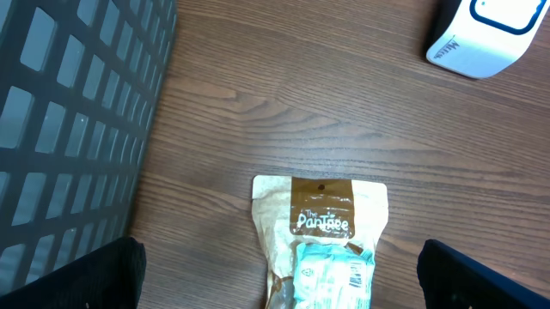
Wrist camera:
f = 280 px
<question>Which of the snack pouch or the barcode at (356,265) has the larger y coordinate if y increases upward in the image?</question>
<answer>The snack pouch.</answer>
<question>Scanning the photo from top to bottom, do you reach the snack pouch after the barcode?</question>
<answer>No.</answer>
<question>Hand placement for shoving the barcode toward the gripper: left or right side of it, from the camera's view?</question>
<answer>Right.</answer>
